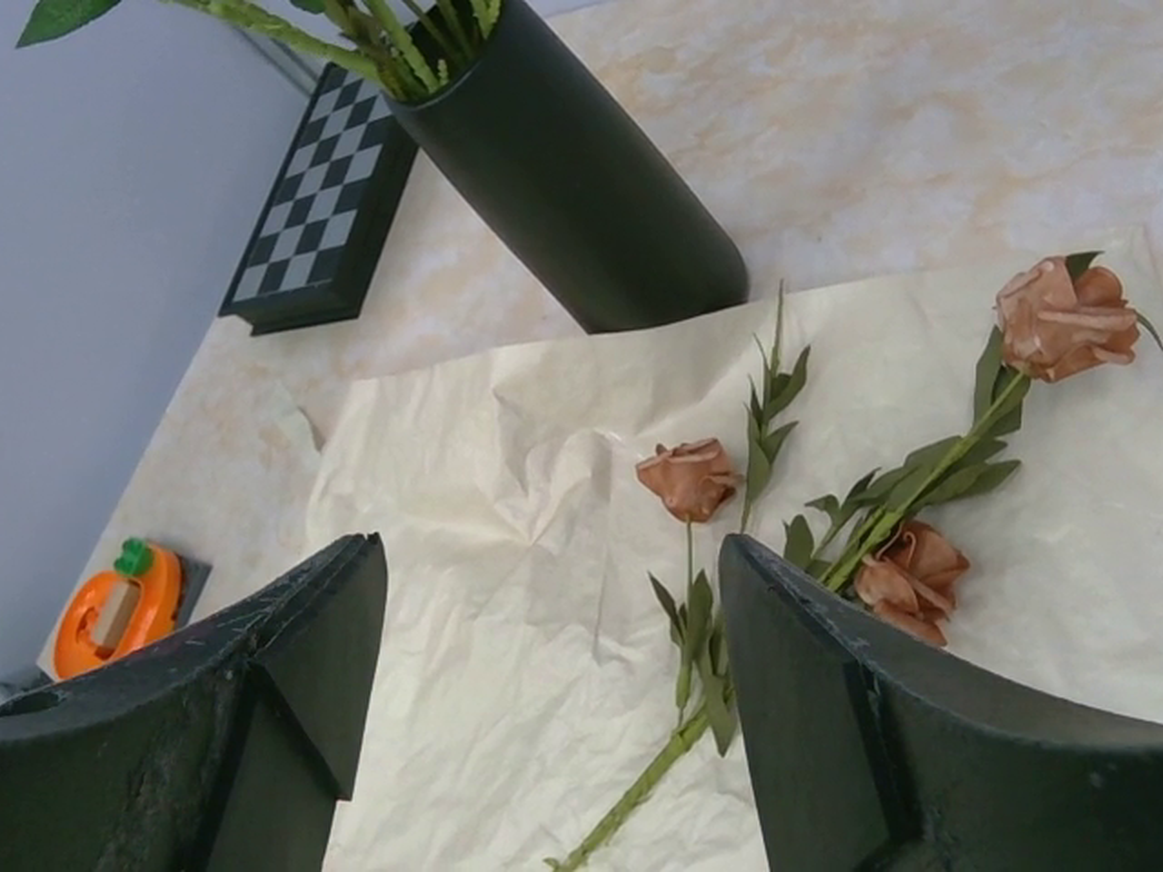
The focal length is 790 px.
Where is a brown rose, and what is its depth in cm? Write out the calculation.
Position in the image: (1067, 318)
Opposite edges: (1051, 259), (1078, 372)
Size in pixels = sqrt((1078 - 1051)^2 + (372 - 259)^2) = 116 px
Actual size ≈ 4.3 cm
Distance from the camera = focal length * actual size / size in pixels = 790 * 4.3 / 116 = 29.3 cm
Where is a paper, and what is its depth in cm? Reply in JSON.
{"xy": [489, 445], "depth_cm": 46.6}
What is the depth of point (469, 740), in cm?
43.0
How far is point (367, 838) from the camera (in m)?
0.442
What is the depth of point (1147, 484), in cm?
30.7
